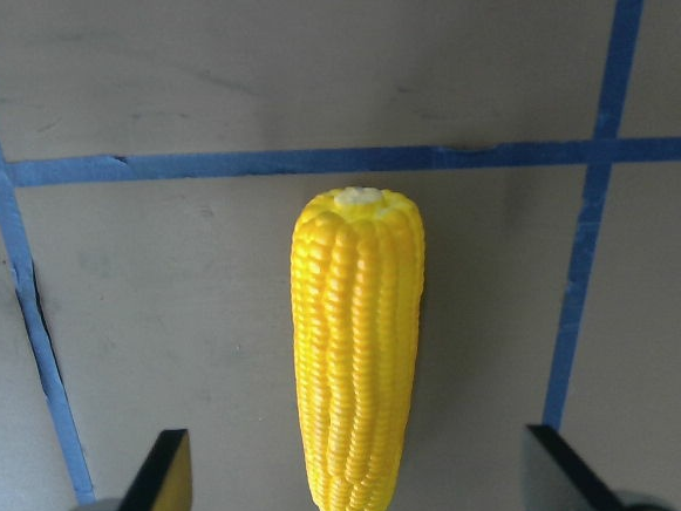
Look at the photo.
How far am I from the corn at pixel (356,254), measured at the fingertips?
approximately 58mm
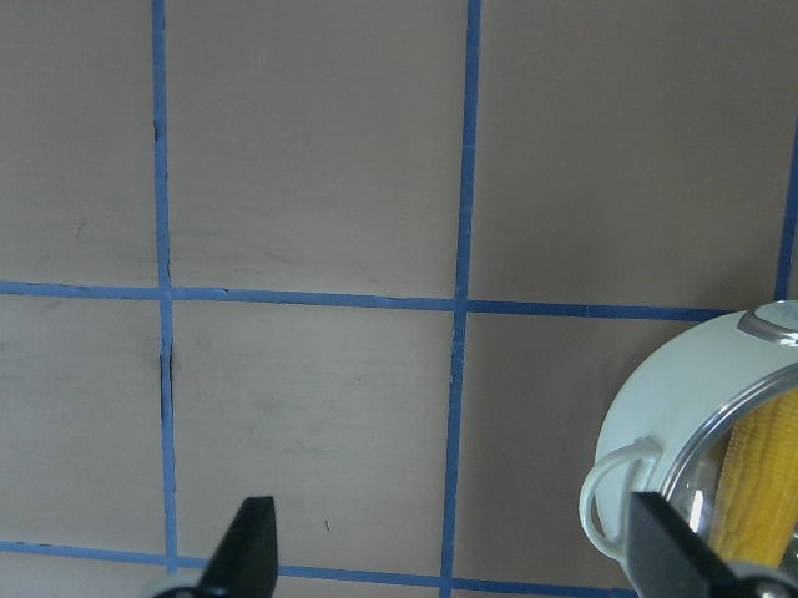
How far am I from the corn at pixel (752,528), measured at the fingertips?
approximately 308mm
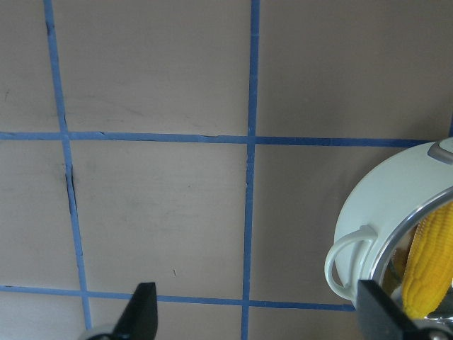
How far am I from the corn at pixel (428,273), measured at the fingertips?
approximately 271mm
